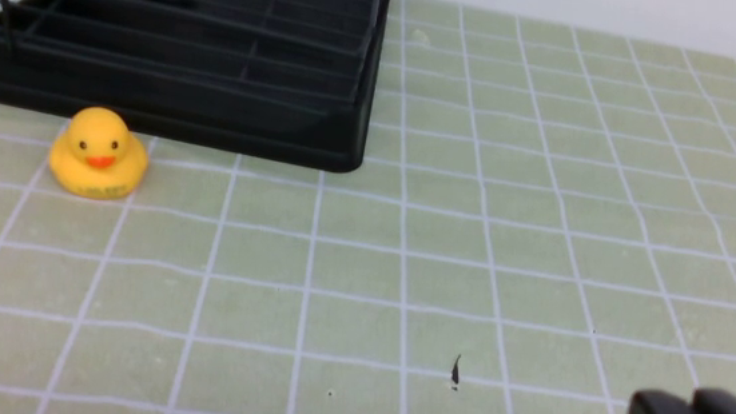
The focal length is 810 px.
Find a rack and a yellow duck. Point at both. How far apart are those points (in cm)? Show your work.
Rack: pixel (170, 19), depth: about 51.6 cm
Yellow duck: pixel (98, 160), depth: about 40.3 cm
Gap in the image plane: about 10.0 cm
Depth gap = 51.6 - 40.3 = 11.3 cm
Total distance = sqrt(gap in the image plane^2 + depth gap^2) = sqrt(10.0^2 + 11.3^2) = 15.1 cm
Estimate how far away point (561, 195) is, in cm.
50.3
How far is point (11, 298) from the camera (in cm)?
35.9
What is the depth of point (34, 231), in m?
0.391
